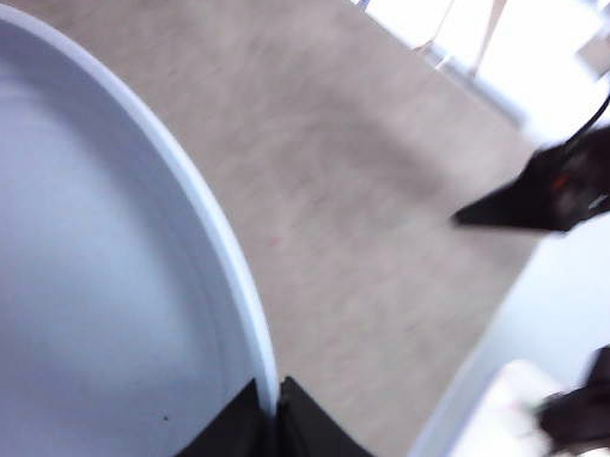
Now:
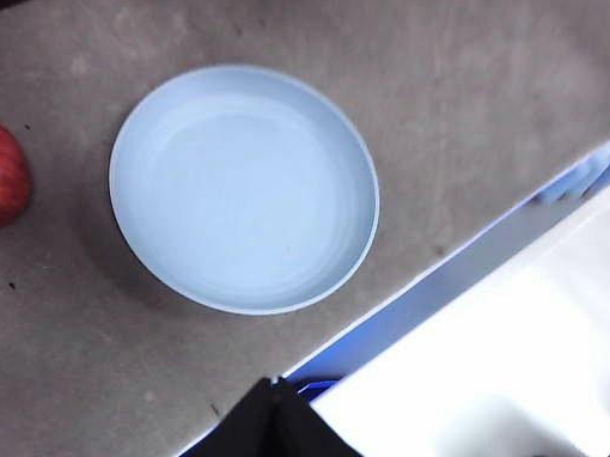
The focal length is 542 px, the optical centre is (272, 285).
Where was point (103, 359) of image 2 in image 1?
out of view
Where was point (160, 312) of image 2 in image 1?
out of view
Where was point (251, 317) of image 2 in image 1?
out of view
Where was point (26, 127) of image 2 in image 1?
out of view
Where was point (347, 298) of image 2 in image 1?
out of view
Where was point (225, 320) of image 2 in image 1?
out of view
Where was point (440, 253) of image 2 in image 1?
out of view
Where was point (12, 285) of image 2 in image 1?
out of view
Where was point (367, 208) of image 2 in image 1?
out of view
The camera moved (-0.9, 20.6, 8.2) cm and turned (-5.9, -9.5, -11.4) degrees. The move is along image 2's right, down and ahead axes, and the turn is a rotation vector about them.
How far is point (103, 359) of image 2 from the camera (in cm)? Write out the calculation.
In image 1: out of view, so can't triangulate
Estimated depth ≈ 36.0 cm
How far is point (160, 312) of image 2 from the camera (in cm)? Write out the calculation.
In image 1: out of view, so can't triangulate
Estimated depth ≈ 37.7 cm
